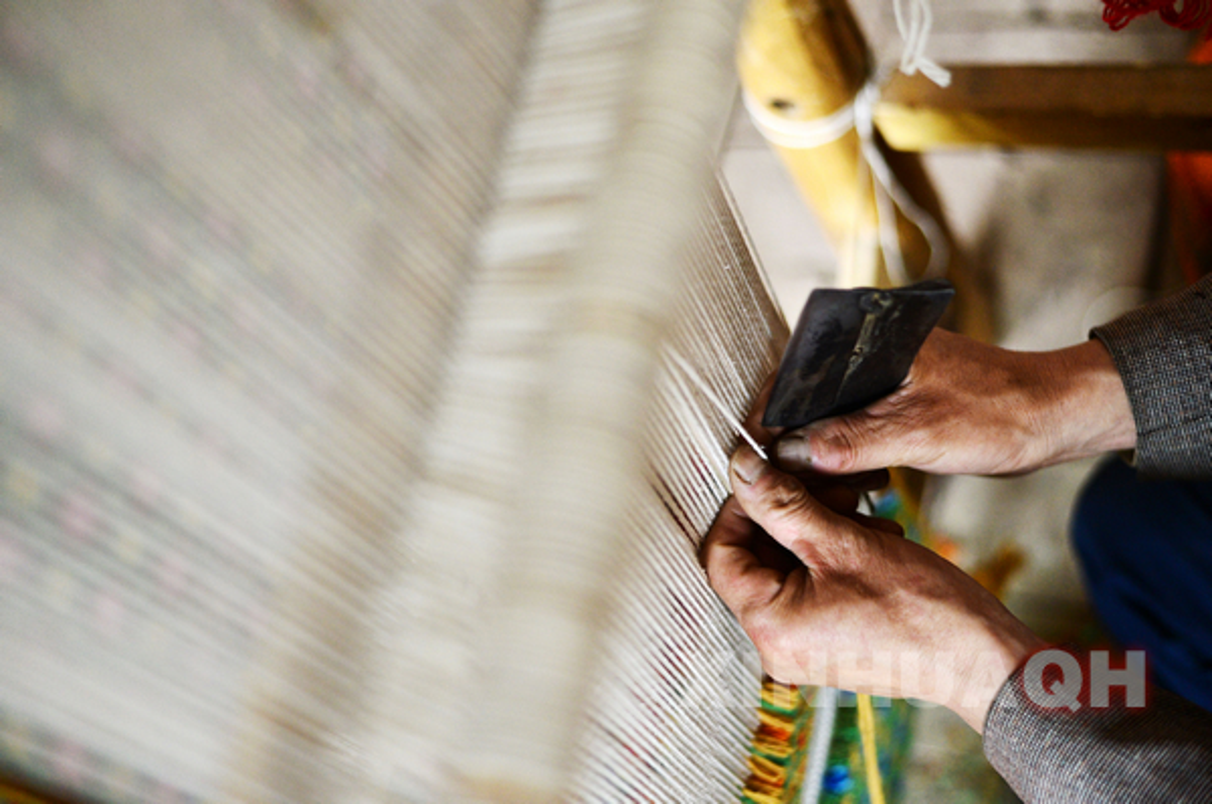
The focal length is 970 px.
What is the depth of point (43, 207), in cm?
26.7
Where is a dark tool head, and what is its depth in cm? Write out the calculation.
Location: (853, 350)
Opposite edges: (762, 419), (944, 281)
Apparent size = √((944 - 762)² + (419 - 281)²) = 228 px
True size ≈ 11.5 cm
Distance = focal length × true size / apparent size = 970 × 11.5 / 228 = 48.9 cm
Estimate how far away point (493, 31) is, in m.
0.358
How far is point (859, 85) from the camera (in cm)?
69.5
